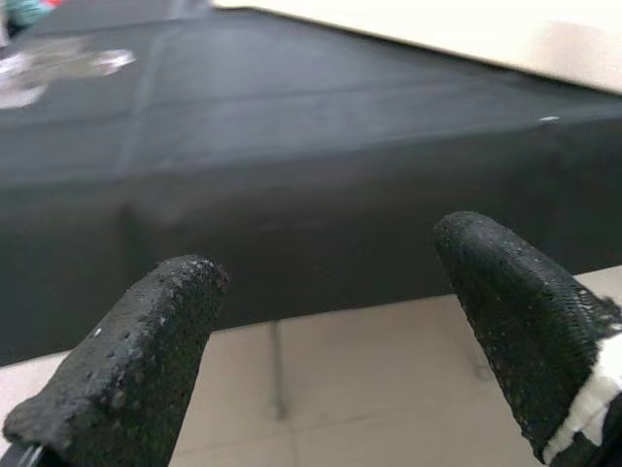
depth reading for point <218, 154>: 8 inches
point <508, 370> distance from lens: 3 inches
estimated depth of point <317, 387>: 33 inches
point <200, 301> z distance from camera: 3 inches
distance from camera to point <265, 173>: 8 inches
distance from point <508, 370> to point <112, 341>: 3 inches
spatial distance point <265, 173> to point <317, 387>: 29 inches
